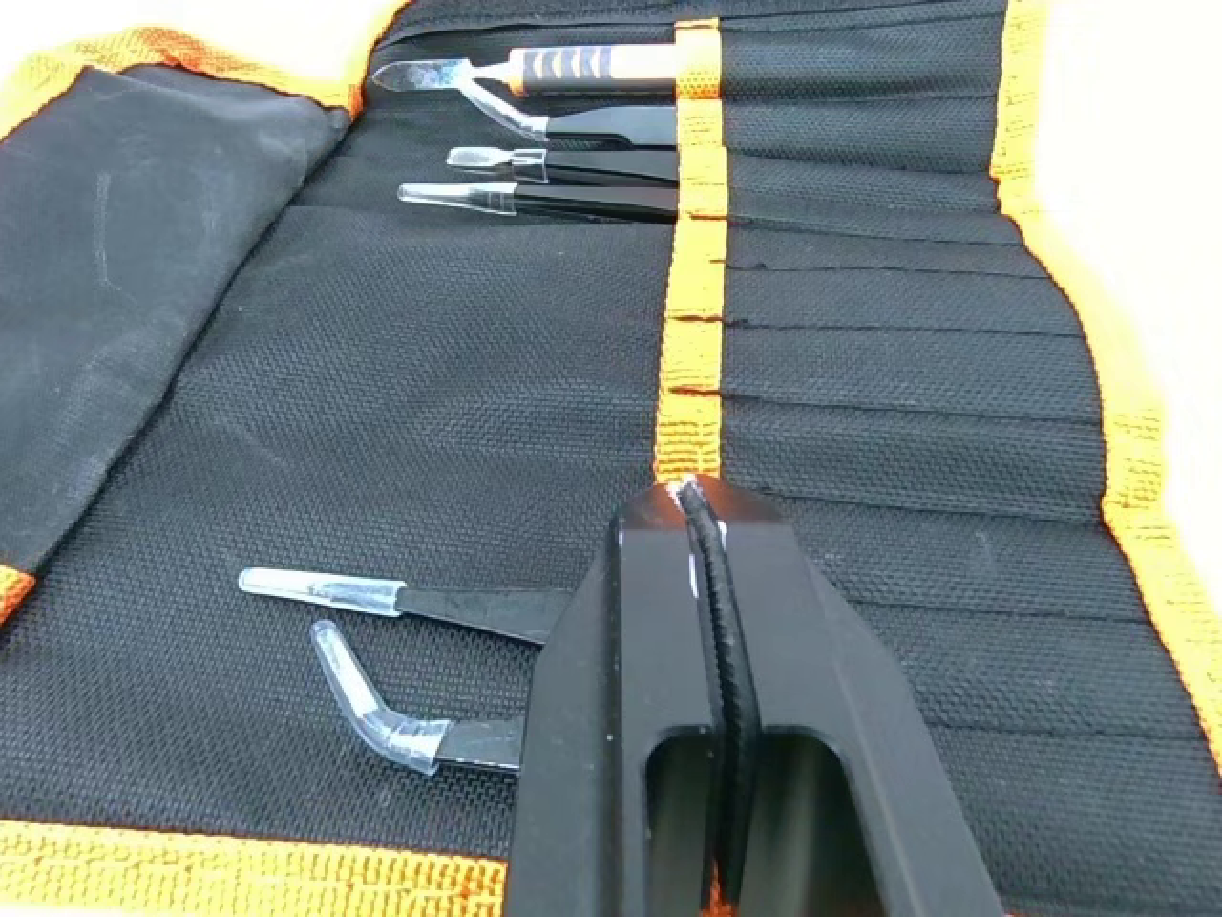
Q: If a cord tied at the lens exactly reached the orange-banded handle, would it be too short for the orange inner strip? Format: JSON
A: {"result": "no"}
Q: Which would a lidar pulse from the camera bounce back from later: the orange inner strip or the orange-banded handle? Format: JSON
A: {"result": "the orange-banded handle"}
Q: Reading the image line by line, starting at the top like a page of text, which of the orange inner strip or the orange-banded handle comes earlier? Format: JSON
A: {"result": "the orange-banded handle"}
